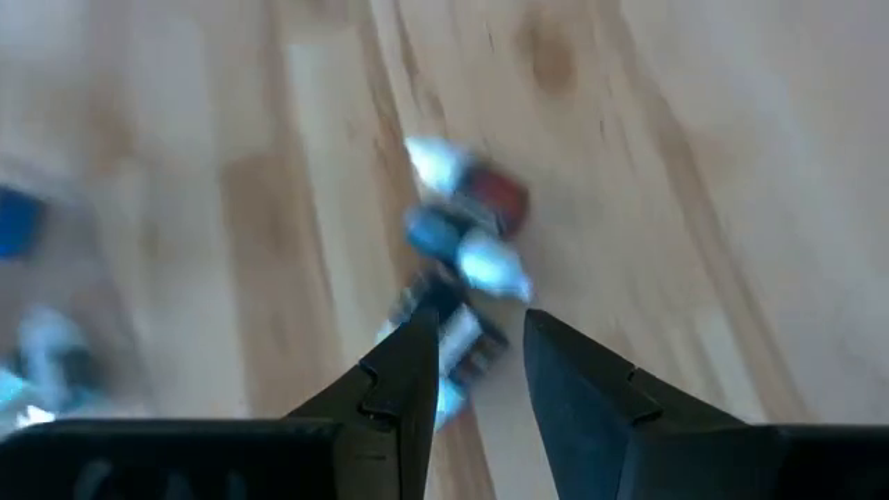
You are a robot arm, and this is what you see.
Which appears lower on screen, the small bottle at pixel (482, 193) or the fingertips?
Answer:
The fingertips.
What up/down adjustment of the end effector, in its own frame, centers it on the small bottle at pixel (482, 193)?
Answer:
0.021 m up.
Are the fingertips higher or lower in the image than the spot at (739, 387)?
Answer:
Higher.
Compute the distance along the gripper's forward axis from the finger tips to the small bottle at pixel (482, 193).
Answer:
0.062 m.
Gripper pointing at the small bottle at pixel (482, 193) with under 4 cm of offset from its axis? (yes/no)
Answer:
Yes.
